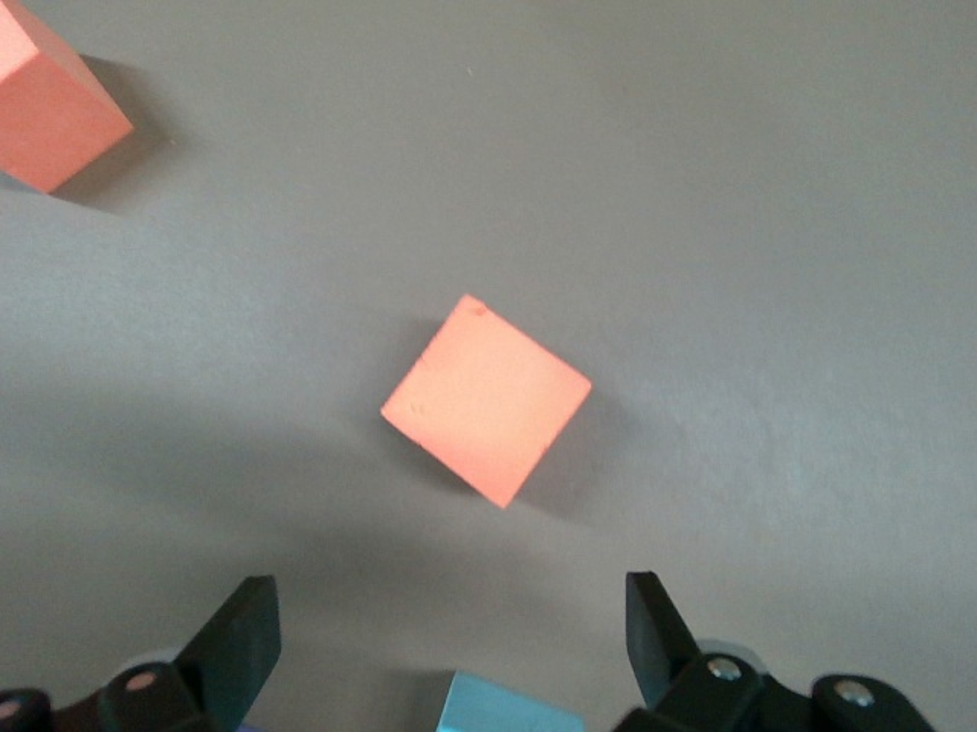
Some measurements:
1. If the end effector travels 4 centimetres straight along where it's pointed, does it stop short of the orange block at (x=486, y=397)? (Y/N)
Y.
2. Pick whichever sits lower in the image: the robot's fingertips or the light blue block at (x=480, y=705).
The light blue block at (x=480, y=705).
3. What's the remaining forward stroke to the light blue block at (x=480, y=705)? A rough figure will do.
Approx. 3 inches.
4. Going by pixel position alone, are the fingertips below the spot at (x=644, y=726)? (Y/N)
N.
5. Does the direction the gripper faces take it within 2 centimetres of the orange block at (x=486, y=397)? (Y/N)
N.
